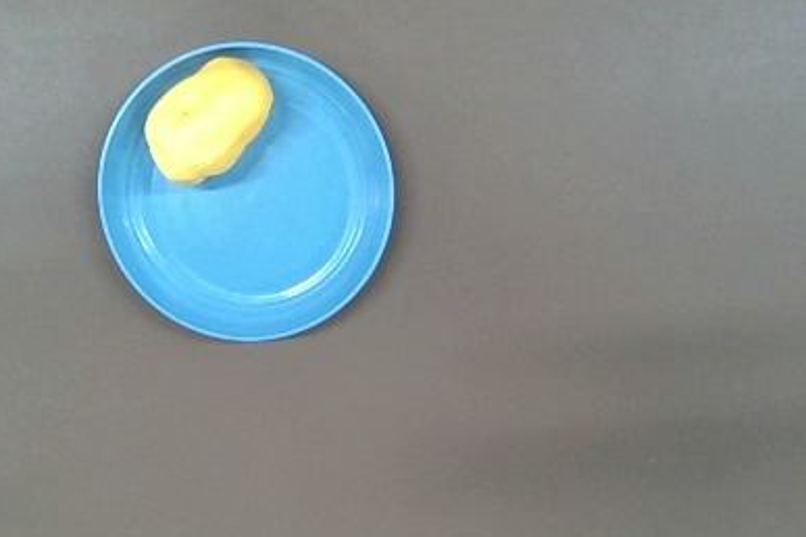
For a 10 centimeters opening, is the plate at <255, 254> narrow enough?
no
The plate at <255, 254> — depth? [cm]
~56.6 centimeters
